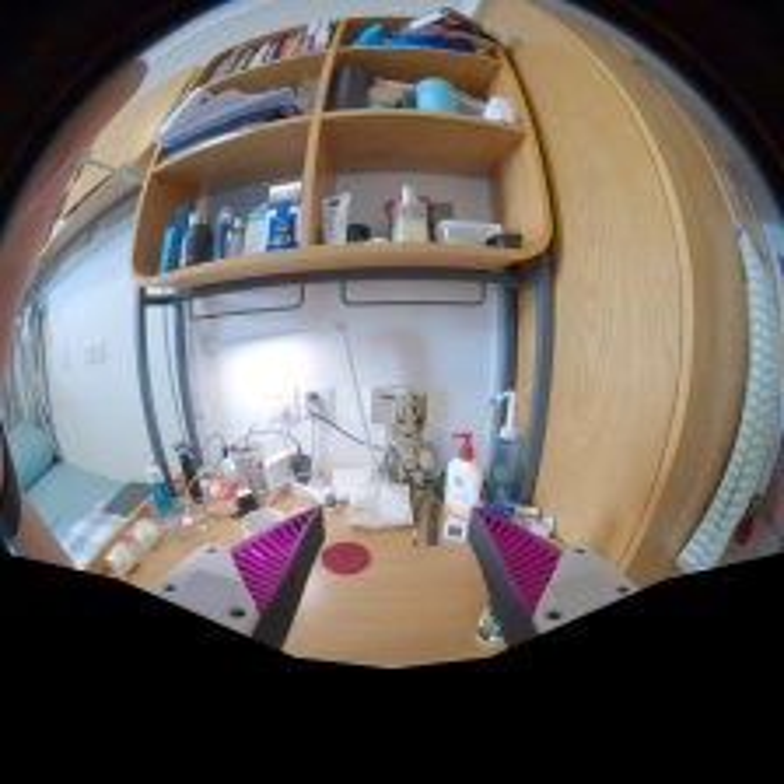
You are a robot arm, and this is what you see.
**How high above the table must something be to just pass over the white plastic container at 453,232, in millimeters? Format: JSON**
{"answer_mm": 571}

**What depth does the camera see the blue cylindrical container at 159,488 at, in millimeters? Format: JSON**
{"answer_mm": 503}

